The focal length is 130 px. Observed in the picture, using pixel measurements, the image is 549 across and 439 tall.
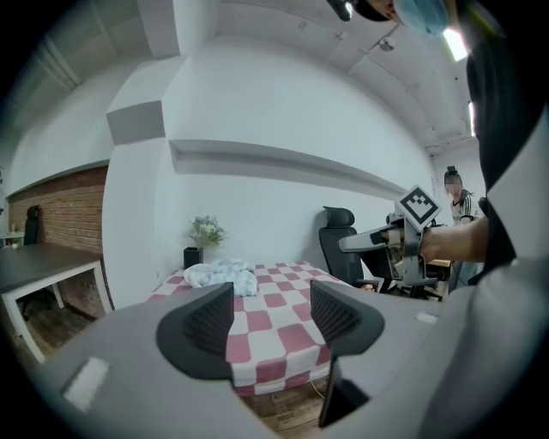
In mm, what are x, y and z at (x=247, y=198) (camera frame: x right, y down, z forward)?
(-168, -131, 820)

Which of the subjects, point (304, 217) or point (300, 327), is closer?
point (300, 327)

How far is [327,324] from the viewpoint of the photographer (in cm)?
6.8

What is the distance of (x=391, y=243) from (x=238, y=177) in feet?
2.706

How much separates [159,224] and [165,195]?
0.169m

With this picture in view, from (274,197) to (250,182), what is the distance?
190 mm

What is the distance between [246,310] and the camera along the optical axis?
34.4 cm

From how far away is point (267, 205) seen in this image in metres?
0.855

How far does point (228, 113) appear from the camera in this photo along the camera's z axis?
63.5 centimetres

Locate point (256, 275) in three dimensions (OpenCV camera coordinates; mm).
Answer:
(-88, 287, 618)

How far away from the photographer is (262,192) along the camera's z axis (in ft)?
2.779

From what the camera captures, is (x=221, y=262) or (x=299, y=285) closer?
(x=299, y=285)

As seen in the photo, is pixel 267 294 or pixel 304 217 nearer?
pixel 267 294

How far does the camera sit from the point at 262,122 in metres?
0.691

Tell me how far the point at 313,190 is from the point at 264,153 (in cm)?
45.1

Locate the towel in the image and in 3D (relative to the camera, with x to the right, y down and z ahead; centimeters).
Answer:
[221,274], at (-21.6, 23.4, 49.6)

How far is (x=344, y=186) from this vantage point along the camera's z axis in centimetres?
105.0

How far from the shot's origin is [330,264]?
749 mm
